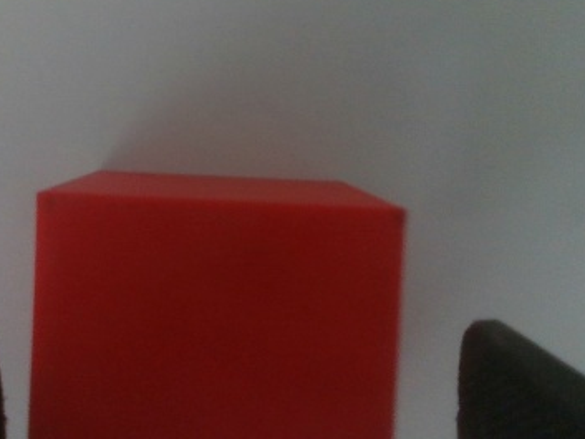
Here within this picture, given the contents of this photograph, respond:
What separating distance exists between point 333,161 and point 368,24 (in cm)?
3.0

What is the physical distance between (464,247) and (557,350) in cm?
3.0

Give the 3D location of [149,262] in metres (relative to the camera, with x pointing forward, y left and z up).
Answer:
(0.104, 0.020, -0.006)

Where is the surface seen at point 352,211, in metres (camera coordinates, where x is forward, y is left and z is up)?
(0.108, -0.008, 0.001)

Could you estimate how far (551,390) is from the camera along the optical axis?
0.314 ft

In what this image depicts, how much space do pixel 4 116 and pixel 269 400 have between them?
3.47 inches

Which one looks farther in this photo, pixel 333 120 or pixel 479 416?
pixel 333 120

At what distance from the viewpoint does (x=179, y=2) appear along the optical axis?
0.512 feet

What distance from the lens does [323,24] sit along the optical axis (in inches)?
6.28

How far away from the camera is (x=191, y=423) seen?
106 millimetres

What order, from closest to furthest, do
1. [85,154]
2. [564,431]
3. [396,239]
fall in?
1. [564,431]
2. [396,239]
3. [85,154]

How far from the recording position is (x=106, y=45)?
155mm

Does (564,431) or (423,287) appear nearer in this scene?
(564,431)

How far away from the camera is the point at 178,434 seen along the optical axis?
0.10 meters

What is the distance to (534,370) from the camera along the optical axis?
101 millimetres

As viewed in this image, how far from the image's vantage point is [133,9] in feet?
0.51

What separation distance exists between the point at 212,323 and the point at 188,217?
0.01 meters

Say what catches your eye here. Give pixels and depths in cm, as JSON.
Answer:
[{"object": "red cube", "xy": [216, 335], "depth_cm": 10.5}]
